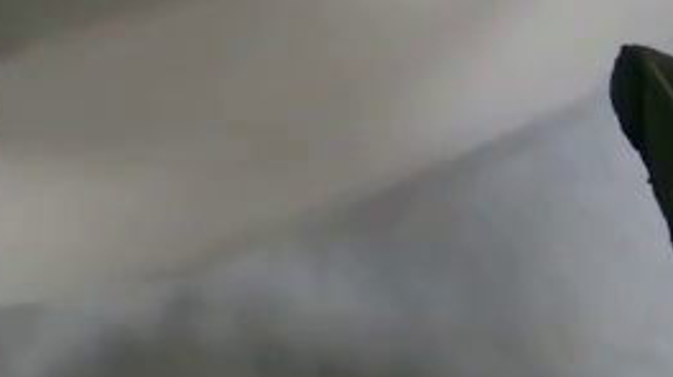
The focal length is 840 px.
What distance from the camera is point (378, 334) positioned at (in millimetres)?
686

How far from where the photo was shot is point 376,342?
2.252 ft

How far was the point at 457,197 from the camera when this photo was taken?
680 mm

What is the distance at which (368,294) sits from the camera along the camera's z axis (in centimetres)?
69.0

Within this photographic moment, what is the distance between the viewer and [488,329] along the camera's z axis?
2.201 ft

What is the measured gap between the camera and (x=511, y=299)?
2.194 ft

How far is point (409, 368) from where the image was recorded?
2.232 feet

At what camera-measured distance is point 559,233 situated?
66.5 cm
